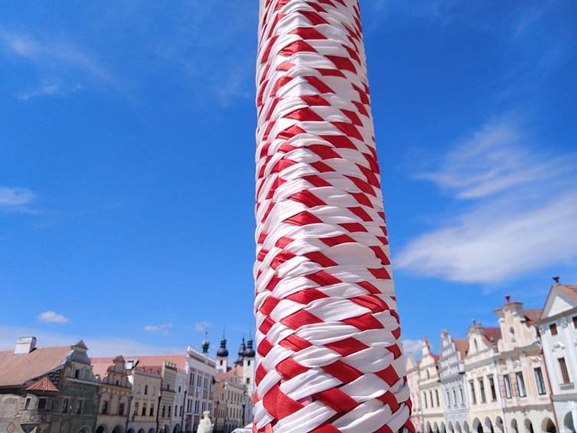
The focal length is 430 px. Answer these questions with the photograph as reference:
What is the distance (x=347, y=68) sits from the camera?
1.30 meters

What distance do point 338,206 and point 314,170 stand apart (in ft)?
0.39

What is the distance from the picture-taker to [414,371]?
42659 millimetres

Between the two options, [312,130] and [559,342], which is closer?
[312,130]

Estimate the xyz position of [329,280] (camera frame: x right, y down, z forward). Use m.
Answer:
(0.10, 0.15, 1.01)

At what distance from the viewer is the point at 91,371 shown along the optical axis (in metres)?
31.5

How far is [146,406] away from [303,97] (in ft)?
139

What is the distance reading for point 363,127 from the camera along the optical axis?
1.25 meters

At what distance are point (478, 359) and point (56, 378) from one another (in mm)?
27623

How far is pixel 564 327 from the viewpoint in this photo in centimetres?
2089

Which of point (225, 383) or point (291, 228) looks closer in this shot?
point (291, 228)

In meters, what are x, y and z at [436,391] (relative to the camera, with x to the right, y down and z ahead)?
(12.80, 15.13, 37.28)

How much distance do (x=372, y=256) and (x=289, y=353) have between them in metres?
0.32

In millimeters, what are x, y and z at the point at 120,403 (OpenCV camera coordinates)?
(-13167, 14633, 34060)

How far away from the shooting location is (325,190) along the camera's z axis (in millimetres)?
1092

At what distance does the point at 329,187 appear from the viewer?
1.10m

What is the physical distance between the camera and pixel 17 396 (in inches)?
1011

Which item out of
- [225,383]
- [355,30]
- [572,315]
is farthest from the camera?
[225,383]

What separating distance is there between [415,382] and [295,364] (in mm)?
45906

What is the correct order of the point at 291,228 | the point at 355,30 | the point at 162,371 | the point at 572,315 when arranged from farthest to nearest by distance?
the point at 162,371 > the point at 572,315 > the point at 355,30 > the point at 291,228

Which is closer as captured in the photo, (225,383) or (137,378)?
(137,378)

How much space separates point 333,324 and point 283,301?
0.13 meters

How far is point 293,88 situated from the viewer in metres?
1.23
